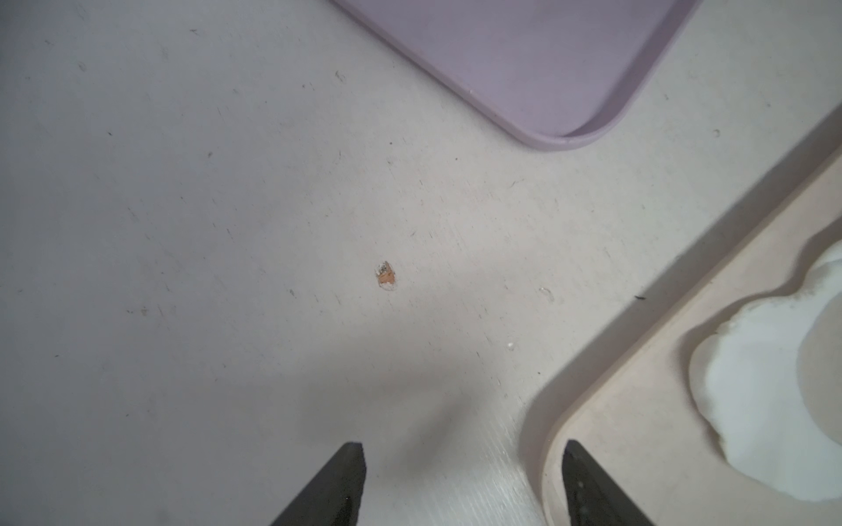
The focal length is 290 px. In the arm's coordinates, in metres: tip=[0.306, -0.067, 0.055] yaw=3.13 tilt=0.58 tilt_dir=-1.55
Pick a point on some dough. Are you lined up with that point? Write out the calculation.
Dough: pixel (765, 378)
Going straight down, the gripper lands at: (432, 399)
Error right in the picture ≈ 0.147 m
Error up in the picture ≈ 0.010 m
Picture right, in the arm's axes = (cos(yaw), sin(yaw)) = (cos(3.13), sin(3.13)) = (-1.000, 0.012)
Picture up, in the arm's axes = (-sin(yaw), cos(yaw)) = (-0.012, -1.000)
Move = error right × picture right + error up × picture up = 0.147 × (-1.000, 0.012) + 0.010 × (-0.012, -1.000) = (-0.147, -0.008) m
Goal = tip + move = (0.306, -0.067) + (-0.147, -0.008) = (0.159, -0.075) m
Distance to move = √((-0.147)² + (-0.008)²) = 0.147 m
Lined up (within 0.02 m)? 0.147 ≥ 0.02, so no
